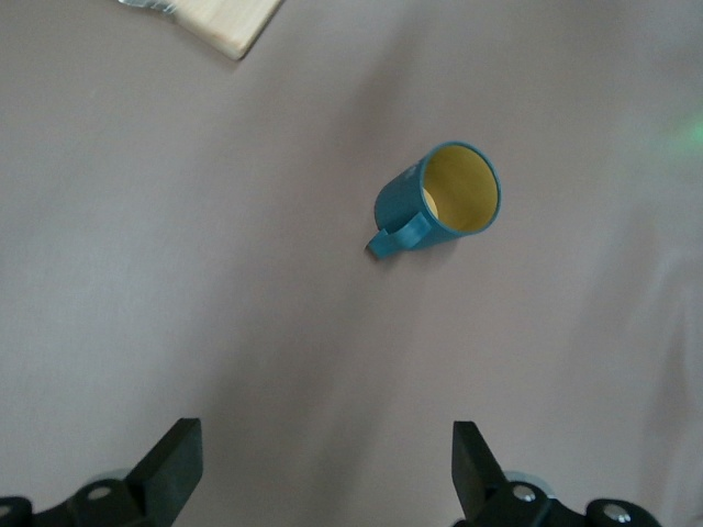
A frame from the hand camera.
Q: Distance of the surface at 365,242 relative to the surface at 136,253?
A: About 19.7 centimeters.
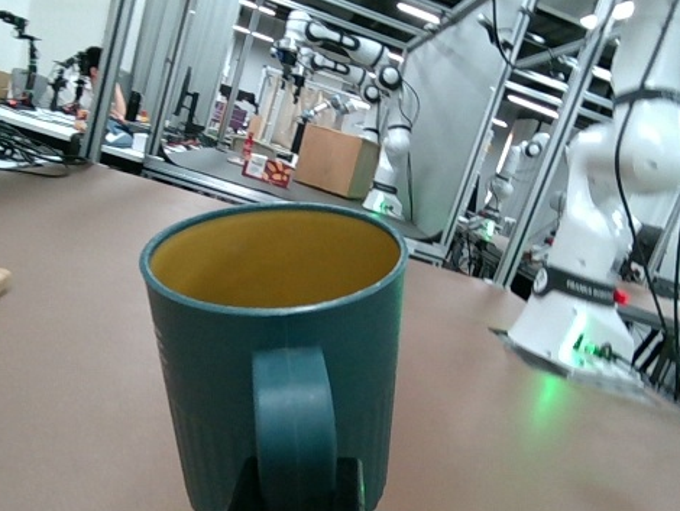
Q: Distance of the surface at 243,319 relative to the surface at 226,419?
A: About 3.3 centimeters.
